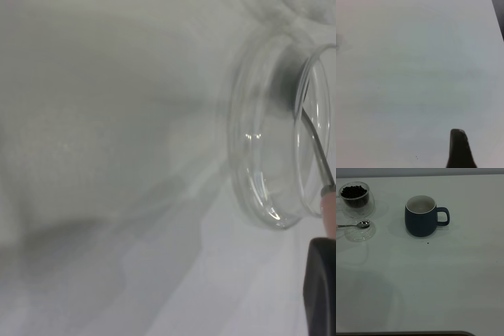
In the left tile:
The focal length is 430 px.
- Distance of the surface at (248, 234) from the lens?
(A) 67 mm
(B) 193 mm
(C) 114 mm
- B
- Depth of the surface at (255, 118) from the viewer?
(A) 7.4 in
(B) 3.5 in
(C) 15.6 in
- A
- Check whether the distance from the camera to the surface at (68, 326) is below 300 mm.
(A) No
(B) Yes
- B
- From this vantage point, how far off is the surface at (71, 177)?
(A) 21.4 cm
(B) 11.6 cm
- B
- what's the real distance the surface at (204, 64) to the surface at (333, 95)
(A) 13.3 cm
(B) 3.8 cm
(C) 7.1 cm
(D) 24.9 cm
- A
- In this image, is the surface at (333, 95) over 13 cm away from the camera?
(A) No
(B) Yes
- B
